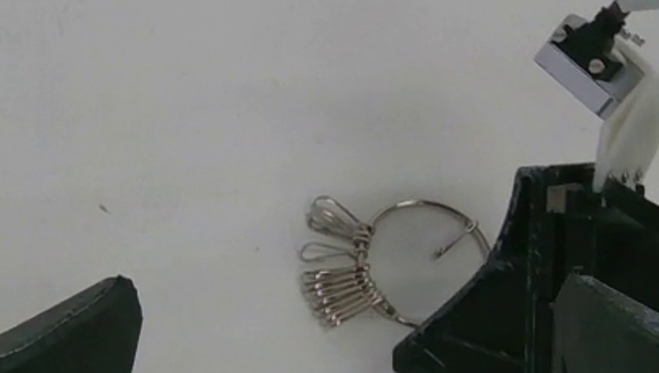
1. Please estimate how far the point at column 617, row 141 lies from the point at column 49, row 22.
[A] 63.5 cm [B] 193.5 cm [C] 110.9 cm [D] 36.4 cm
D
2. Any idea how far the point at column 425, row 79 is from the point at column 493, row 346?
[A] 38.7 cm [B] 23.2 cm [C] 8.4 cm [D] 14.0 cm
B
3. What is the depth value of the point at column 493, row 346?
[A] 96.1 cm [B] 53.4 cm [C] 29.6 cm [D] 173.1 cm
C
